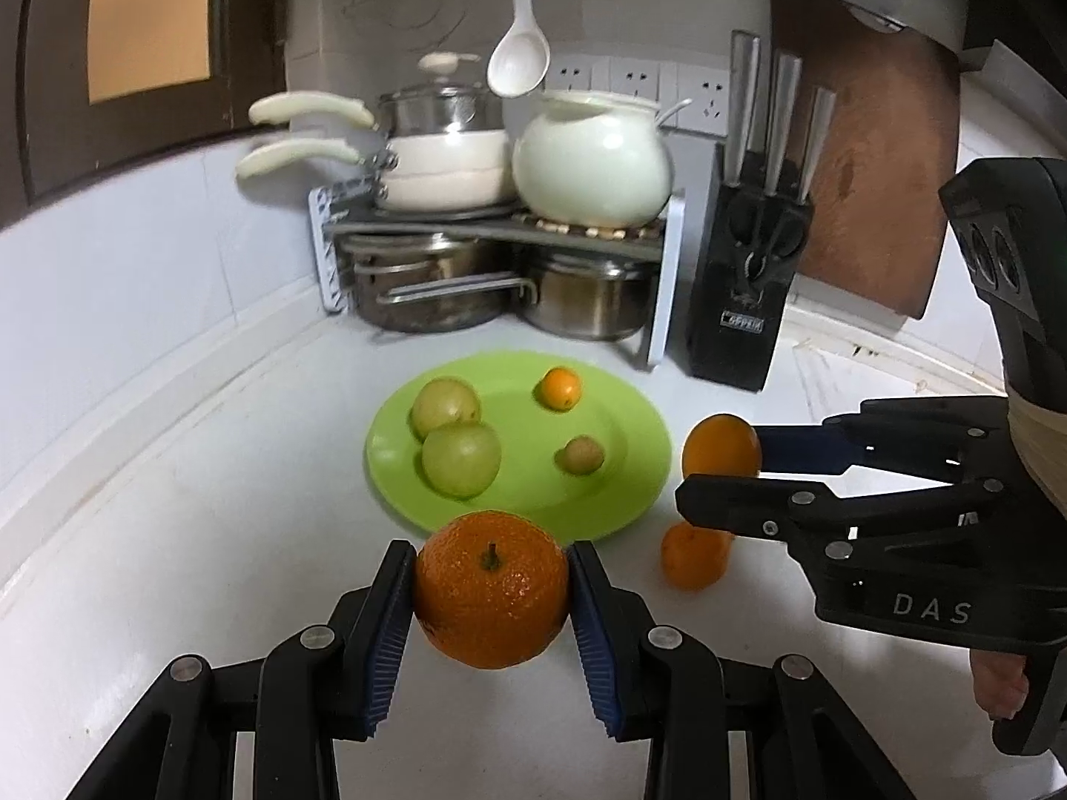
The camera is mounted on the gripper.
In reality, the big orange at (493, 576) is 0.04 m wide.
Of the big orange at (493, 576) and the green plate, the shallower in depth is the big orange.
